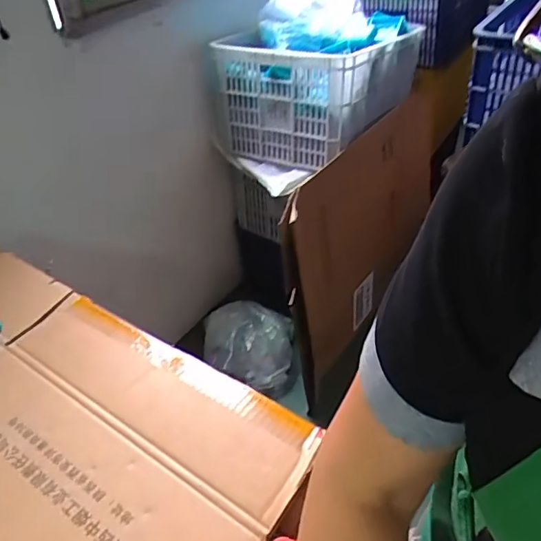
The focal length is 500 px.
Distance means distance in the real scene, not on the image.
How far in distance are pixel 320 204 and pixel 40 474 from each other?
960 mm

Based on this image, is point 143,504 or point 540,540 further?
point 143,504

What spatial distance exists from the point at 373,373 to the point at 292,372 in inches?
52.08

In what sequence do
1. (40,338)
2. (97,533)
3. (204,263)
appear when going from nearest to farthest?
(97,533)
(40,338)
(204,263)

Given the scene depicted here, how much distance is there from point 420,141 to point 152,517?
1557mm

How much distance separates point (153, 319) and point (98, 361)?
1.363 metres

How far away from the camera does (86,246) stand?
155.7 cm

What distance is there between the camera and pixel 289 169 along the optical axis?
4.698 ft

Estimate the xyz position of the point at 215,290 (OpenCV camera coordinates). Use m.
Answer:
(-0.236, 0.083, 2.148)

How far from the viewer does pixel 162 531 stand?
0.494 metres

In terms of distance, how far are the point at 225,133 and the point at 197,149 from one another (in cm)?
9.9

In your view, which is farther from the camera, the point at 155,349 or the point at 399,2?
the point at 399,2

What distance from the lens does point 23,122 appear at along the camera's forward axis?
100.9 cm

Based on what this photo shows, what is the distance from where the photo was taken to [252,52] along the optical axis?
4.185 ft

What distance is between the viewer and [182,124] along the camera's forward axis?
1.371m

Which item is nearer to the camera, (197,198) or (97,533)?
(97,533)

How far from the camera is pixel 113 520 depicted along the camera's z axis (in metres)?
0.503

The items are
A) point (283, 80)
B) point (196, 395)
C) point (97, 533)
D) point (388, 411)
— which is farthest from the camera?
point (283, 80)

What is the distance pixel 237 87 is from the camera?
1.421 metres

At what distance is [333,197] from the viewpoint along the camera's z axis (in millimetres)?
1378

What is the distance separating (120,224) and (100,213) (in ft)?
0.329

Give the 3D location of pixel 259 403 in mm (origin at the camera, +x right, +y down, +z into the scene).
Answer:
(-13, 157, 596)

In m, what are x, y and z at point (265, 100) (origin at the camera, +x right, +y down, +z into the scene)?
(-0.014, -0.467, 1.385)
